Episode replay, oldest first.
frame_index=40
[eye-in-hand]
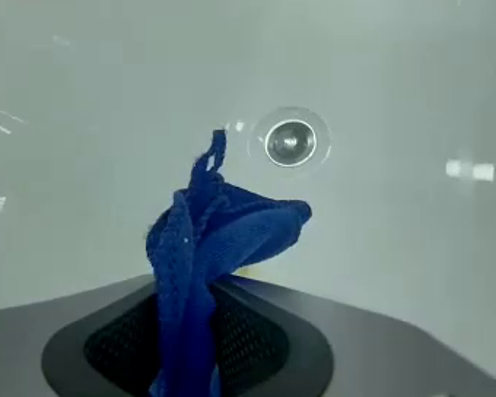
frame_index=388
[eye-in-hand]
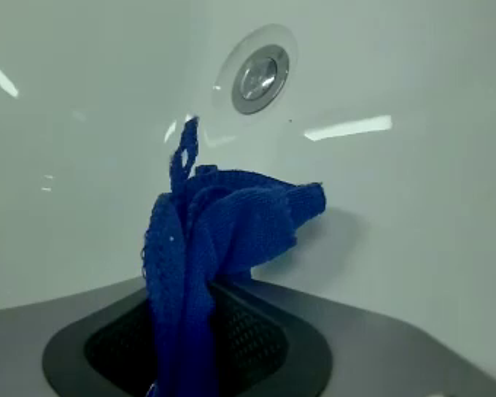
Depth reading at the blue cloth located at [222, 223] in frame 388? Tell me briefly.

Maybe 9.5 cm.

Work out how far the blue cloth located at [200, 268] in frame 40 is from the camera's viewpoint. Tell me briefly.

It's 9.1 cm away.

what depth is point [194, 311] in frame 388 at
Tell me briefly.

8.4 cm, roughly.

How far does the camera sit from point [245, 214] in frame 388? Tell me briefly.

About 9.9 cm from the camera.

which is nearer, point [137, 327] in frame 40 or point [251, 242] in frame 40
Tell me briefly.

Point [137, 327] in frame 40, it seems.

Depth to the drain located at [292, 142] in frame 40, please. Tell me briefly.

I'd say 29.0 cm.

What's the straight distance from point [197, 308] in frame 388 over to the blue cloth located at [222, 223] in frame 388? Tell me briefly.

They're about 3.6 cm apart.

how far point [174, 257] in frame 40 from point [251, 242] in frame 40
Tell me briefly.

Approximately 3.8 cm.

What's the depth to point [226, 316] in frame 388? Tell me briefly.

It's 8.6 cm away.

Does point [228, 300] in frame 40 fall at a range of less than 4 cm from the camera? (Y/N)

N

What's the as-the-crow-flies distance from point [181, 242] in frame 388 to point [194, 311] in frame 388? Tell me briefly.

Roughly 2.8 cm.

